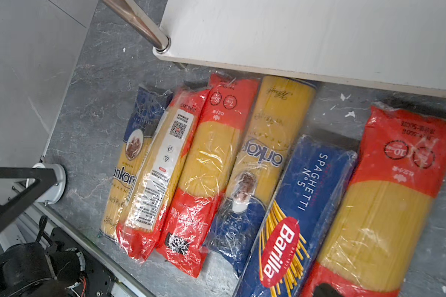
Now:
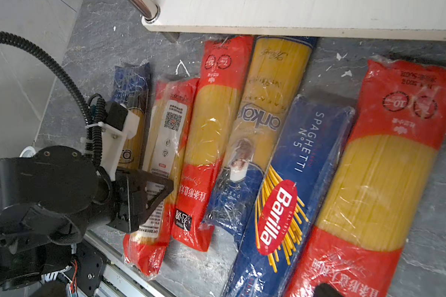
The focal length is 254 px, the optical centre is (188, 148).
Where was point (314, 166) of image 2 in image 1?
[317, 206]
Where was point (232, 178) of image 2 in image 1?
[234, 209]
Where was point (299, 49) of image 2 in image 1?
[304, 90]
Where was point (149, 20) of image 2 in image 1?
[160, 51]
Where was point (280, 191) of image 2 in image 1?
[283, 227]
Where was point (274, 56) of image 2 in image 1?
[279, 95]
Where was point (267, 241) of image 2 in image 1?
[270, 274]
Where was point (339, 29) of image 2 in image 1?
[344, 78]
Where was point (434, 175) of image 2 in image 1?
[430, 219]
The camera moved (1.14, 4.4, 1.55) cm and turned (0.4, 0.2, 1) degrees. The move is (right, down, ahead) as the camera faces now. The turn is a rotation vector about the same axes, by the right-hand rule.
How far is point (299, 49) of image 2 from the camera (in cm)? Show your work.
In image 1: (304, 90)
Lens distortion: small, but non-square pixels can throw off triangulation
Estimated depth ≈ 32.2 cm
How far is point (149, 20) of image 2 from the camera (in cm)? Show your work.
In image 1: (160, 51)
Lens distortion: small, but non-square pixels can throw off triangulation
Estimated depth ≈ 40.4 cm
